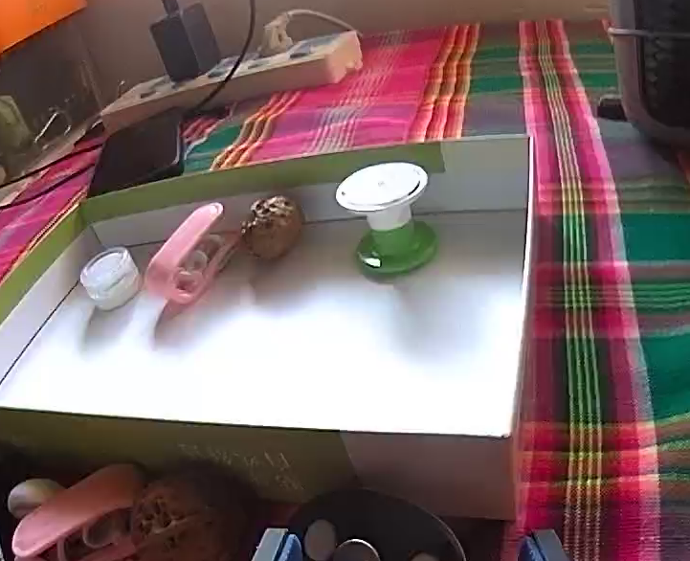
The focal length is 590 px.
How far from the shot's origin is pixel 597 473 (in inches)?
5.37

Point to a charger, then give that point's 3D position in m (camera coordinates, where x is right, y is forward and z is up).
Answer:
(186, 43), at (-0.145, 0.495, 0.220)

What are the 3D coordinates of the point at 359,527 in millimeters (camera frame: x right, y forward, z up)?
(2, 116, -51)

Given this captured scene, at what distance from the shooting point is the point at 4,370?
252 mm

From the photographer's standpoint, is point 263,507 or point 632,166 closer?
point 263,507

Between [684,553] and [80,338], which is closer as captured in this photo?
[684,553]

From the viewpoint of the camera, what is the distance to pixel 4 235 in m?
0.423

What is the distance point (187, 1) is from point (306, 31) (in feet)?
0.575

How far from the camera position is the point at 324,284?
23.2 cm

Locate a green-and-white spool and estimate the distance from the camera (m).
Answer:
[390, 224], 0.219 m

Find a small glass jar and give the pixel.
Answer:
[110, 277]

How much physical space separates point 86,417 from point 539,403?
13.2 cm

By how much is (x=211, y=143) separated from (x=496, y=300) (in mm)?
282

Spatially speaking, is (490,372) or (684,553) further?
(490,372)

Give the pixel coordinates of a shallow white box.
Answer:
(429, 415)

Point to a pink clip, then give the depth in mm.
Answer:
[187, 253], 243 mm

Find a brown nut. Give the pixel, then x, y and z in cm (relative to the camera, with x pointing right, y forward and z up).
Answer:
(273,224), at (-2.9, 24.1, 2.3)

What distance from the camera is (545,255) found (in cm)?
21.4

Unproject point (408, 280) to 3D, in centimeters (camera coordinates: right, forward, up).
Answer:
(2.3, 21.9, 0.0)

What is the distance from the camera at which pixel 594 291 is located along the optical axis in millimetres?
192

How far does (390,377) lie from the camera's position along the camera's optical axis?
0.599 feet

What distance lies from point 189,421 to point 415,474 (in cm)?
5.7

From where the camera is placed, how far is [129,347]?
238 mm
